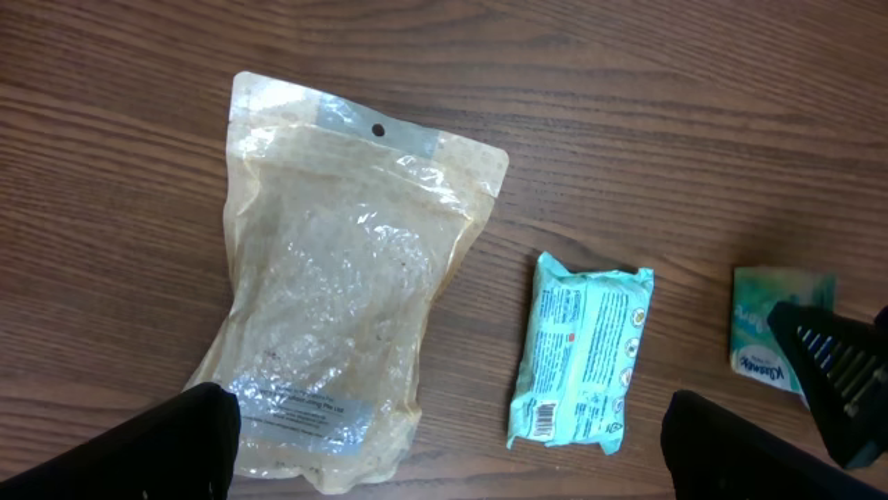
The remaining forward travel before the fingers are even with the teal packet at (590, 304) is 16 cm.
The sideways correction needed to align the end effector with the teal packet at (590, 304) is 9 cm to the right.
